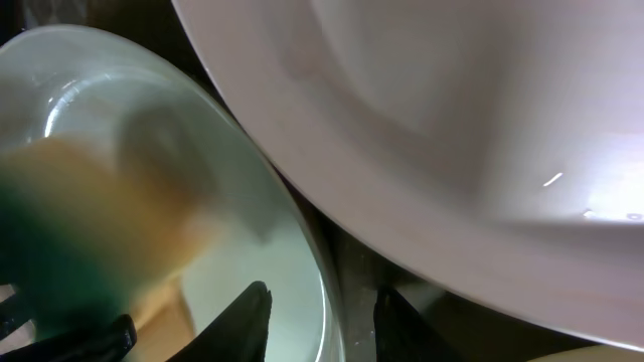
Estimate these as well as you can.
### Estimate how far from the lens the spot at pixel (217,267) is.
12.6 cm

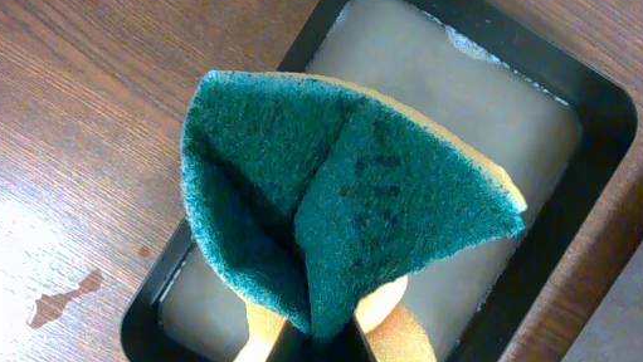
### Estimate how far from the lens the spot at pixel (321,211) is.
8.3 cm

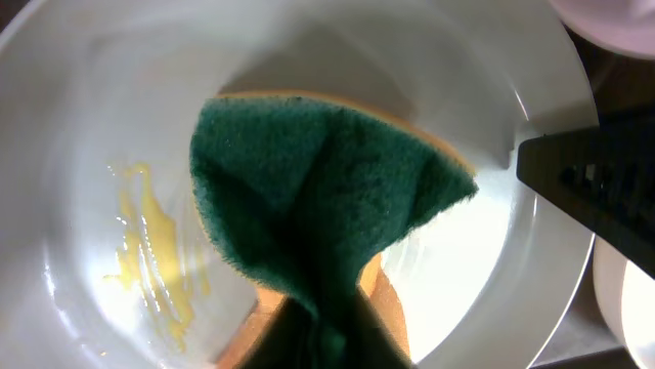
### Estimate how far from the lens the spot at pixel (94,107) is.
9.1 cm

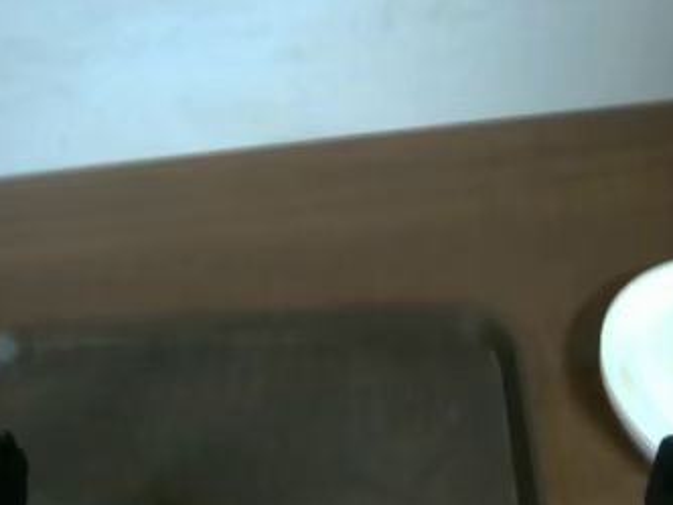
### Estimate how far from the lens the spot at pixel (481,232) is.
54.2 cm

